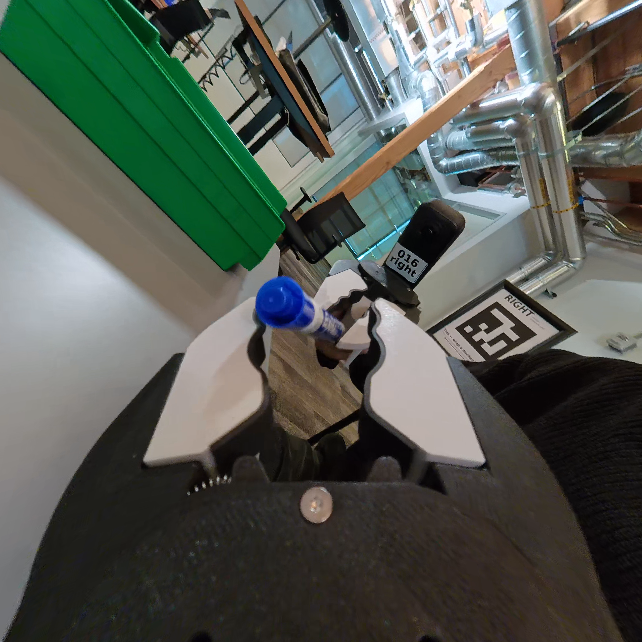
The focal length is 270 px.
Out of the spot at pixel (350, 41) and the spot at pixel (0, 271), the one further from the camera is the spot at pixel (350, 41).
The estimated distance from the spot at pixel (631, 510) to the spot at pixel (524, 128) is 9.7 feet.
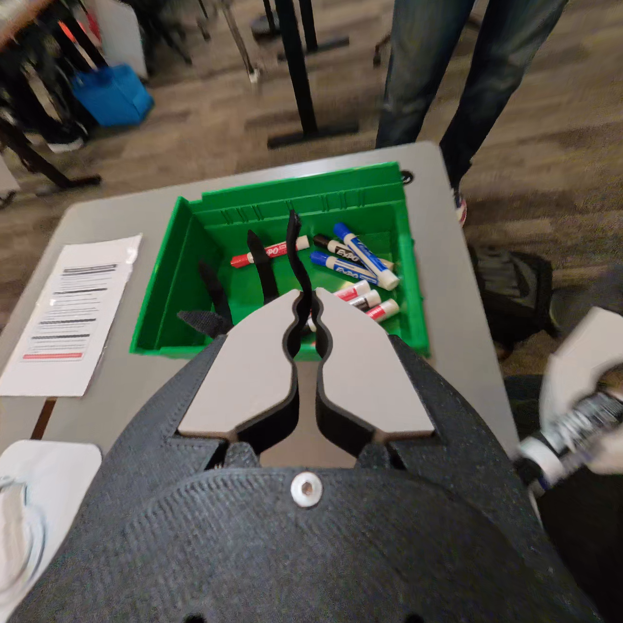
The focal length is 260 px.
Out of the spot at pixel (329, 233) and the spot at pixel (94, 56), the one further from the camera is the spot at pixel (94, 56).
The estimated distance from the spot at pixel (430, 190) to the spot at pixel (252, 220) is 0.9 feet.
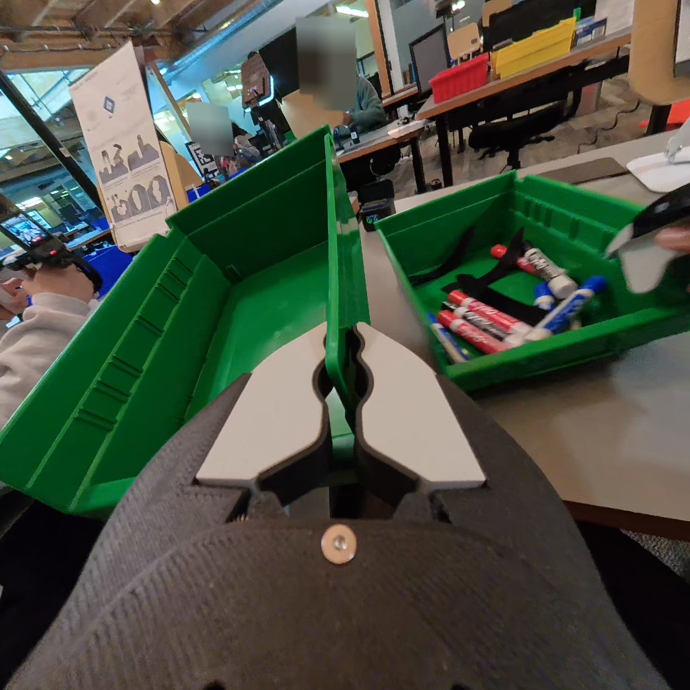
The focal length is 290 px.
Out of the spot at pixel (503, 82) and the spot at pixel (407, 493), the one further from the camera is the spot at pixel (503, 82).
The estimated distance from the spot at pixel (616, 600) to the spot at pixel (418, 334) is 0.9 feet.
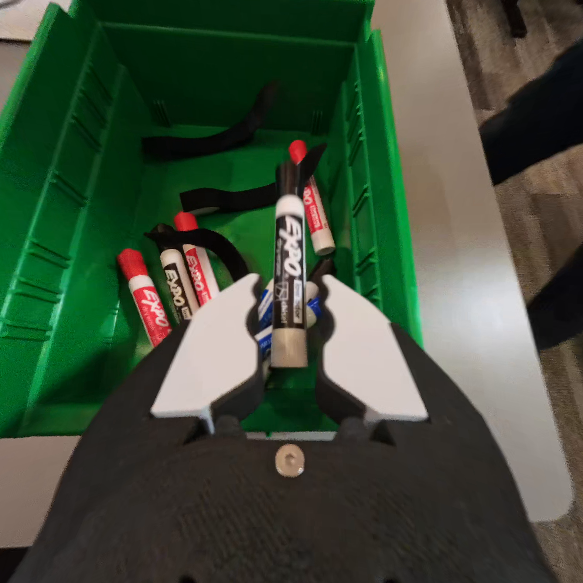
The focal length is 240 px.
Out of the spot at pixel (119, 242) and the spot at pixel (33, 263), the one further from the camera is the spot at pixel (119, 242).
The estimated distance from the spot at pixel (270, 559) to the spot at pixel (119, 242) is 0.8 feet.
